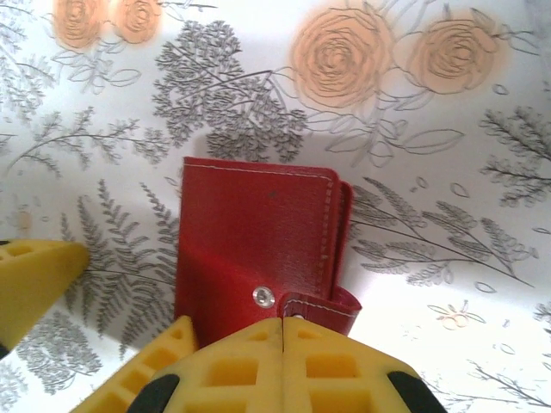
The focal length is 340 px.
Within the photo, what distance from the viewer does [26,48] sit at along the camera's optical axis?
0.646 ft

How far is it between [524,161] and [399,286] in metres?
0.063

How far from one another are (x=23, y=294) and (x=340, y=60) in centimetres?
18.7

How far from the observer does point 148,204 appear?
0.573 ft

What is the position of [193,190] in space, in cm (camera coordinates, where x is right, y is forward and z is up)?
(-3.6, 14.4, 0.7)

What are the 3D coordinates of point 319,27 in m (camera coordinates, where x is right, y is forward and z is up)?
(0.017, 0.136, 0.073)

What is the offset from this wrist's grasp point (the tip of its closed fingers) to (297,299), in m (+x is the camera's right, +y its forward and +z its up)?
(0.006, 0.029, 0.002)

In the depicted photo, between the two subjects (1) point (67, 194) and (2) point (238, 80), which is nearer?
(2) point (238, 80)

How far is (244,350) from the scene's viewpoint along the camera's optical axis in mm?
72

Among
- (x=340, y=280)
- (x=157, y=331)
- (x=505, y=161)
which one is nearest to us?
(x=505, y=161)

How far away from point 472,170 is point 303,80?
7.4cm

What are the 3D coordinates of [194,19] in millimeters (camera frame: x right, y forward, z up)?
(-39, 156, 87)

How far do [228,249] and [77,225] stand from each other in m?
0.114

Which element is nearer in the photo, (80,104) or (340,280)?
(340,280)

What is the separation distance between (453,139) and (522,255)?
0.155ft

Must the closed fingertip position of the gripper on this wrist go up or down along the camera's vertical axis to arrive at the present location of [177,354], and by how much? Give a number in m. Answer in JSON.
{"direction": "down", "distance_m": 0.021}

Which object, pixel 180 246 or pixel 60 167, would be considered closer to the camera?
pixel 180 246

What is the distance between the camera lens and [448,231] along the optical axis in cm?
12.5

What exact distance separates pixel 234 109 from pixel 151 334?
0.417 feet

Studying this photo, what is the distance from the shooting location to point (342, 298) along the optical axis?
132mm

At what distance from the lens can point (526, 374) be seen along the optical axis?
0.120m

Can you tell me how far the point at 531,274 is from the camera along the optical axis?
0.117m

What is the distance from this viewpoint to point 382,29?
12.7 cm

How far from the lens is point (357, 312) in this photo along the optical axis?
124 millimetres

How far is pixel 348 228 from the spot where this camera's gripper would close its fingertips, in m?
0.057

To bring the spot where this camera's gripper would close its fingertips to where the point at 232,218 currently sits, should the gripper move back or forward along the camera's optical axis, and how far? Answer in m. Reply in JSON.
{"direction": "forward", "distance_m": 0.040}

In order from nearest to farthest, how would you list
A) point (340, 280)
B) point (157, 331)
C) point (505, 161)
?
point (505, 161) → point (340, 280) → point (157, 331)
